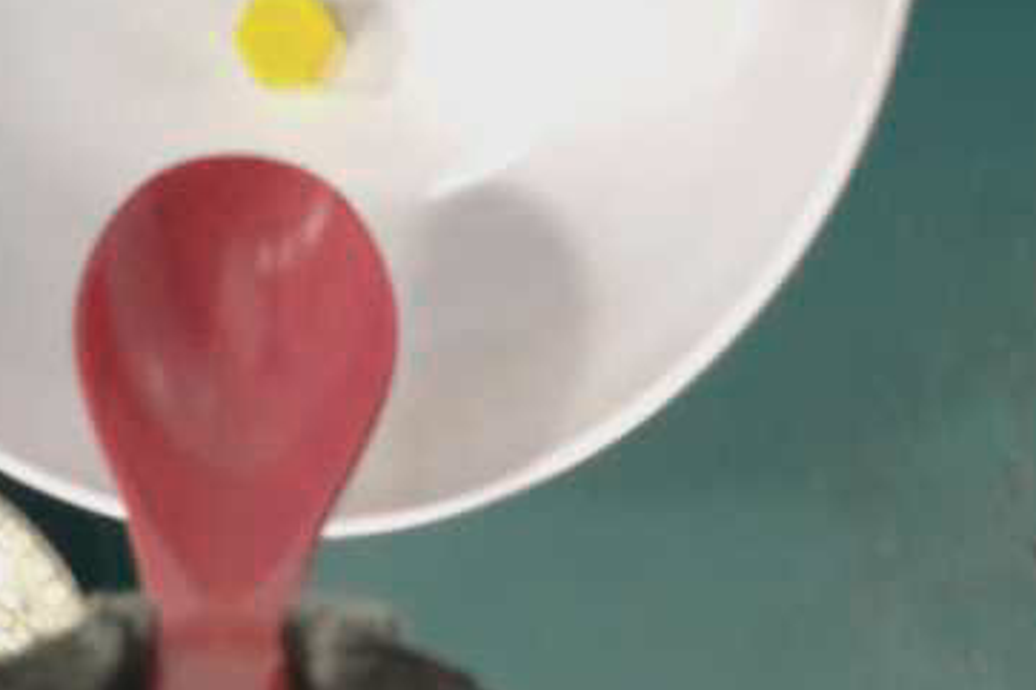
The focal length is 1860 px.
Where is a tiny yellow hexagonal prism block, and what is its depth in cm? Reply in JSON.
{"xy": [290, 41], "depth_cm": 24.5}
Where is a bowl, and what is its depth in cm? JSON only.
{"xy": [602, 104], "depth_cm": 24.3}
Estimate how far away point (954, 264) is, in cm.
26.3
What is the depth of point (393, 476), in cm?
23.2
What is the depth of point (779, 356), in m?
0.273
